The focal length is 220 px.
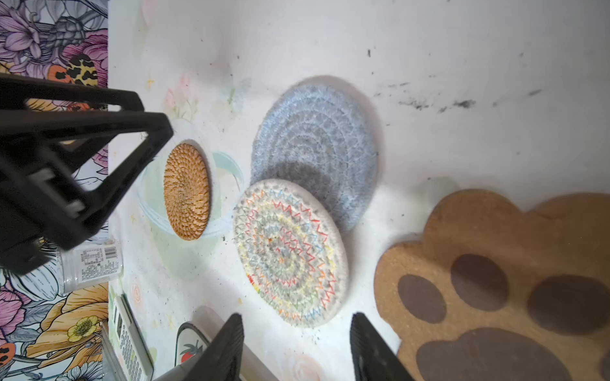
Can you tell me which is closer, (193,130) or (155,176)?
(193,130)

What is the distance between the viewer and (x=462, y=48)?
108mm

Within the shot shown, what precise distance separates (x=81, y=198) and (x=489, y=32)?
0.216 m

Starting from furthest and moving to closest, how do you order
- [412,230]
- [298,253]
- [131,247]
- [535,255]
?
[131,247]
[298,253]
[412,230]
[535,255]

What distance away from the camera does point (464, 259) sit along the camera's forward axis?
0.339 ft

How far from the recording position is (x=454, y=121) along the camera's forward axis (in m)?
0.110

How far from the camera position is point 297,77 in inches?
6.41

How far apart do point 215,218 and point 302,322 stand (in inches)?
5.23

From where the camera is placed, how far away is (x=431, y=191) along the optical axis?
116 millimetres

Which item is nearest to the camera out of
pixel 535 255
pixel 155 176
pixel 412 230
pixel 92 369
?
pixel 535 255

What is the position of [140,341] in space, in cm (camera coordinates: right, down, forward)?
(-30.0, 25.6, 37.2)

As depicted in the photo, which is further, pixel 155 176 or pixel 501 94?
pixel 155 176

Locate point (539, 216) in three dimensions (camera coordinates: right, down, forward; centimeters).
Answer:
(9.3, 1.0, 9.0)

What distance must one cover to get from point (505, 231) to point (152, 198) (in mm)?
390

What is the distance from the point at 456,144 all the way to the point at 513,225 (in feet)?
0.132

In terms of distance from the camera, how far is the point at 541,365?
89 mm

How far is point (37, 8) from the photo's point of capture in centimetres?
37.5

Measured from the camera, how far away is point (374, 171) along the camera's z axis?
128 millimetres

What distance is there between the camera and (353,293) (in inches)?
5.59

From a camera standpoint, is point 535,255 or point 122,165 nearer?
point 535,255

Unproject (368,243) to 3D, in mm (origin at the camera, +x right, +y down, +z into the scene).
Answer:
(39, 31, 135)

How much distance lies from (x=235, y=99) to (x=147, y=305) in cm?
36.5

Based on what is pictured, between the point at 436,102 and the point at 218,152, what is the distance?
187mm
